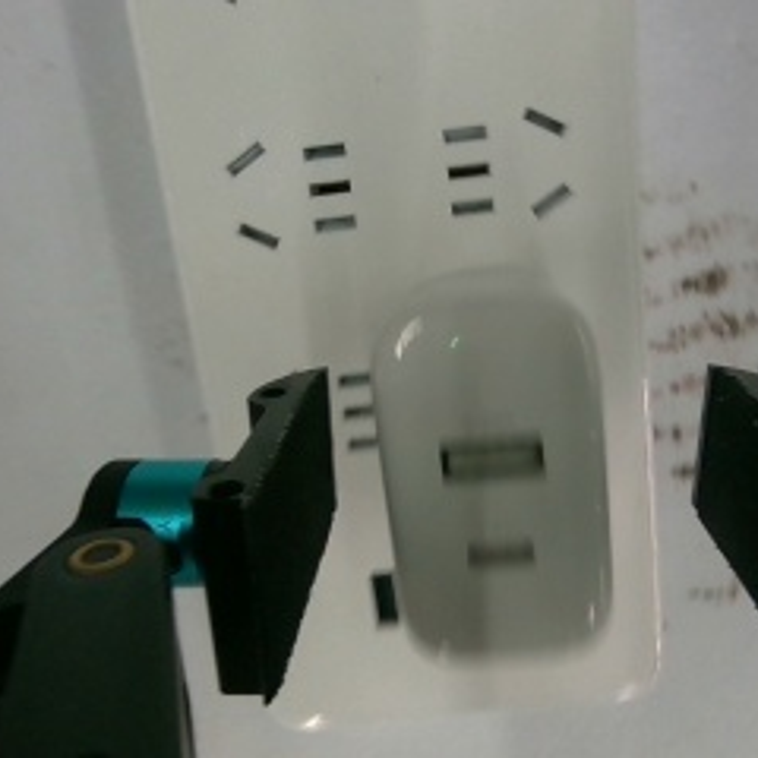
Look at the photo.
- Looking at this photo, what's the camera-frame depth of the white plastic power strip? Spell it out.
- twelve centimetres
